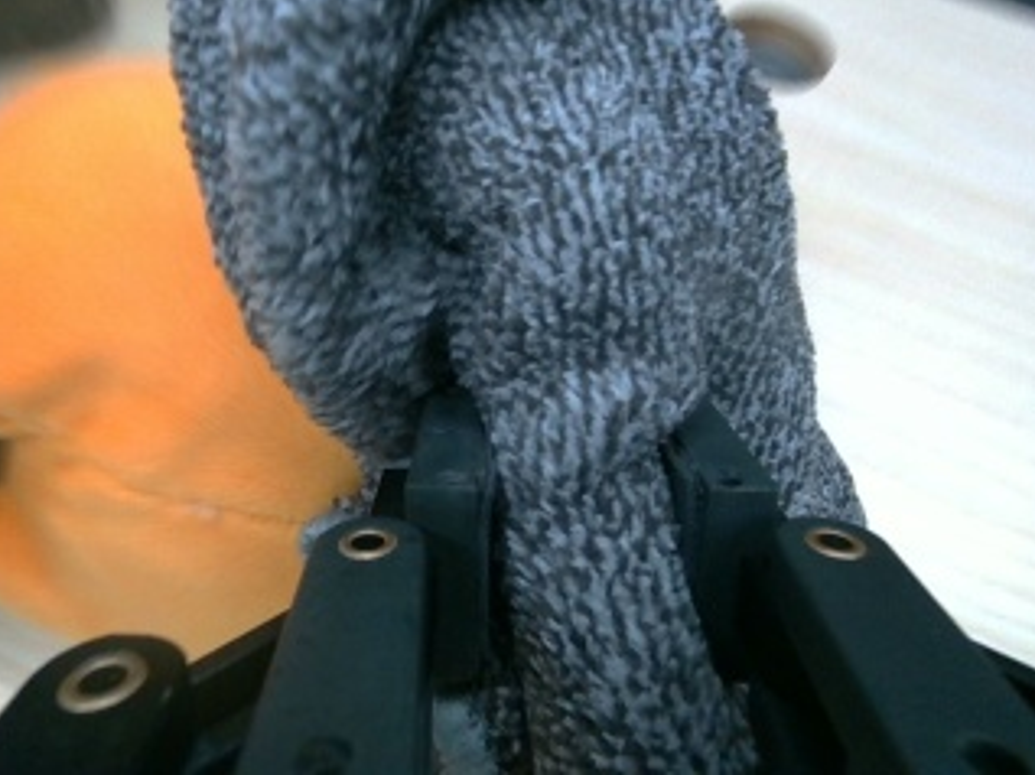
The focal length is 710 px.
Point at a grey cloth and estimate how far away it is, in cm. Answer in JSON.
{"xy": [489, 161], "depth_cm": 7.4}
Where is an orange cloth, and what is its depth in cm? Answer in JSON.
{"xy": [43, 327], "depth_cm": 11.5}
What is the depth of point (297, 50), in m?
0.06
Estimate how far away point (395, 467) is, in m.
0.09
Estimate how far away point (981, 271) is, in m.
0.25
